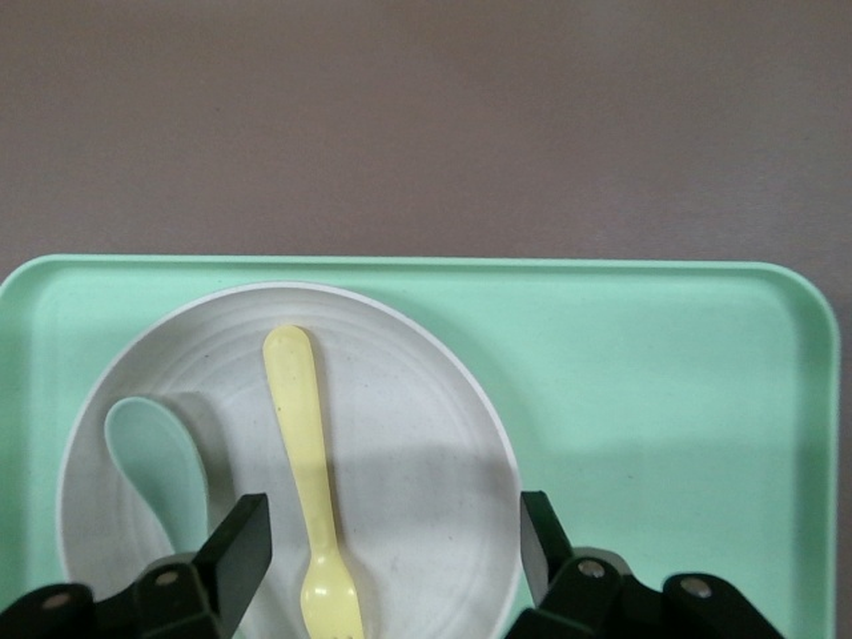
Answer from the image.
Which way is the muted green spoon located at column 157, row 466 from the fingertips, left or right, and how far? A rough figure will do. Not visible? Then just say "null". 0.11 m left
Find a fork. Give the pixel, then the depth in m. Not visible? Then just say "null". column 309, row 466, 0.23 m
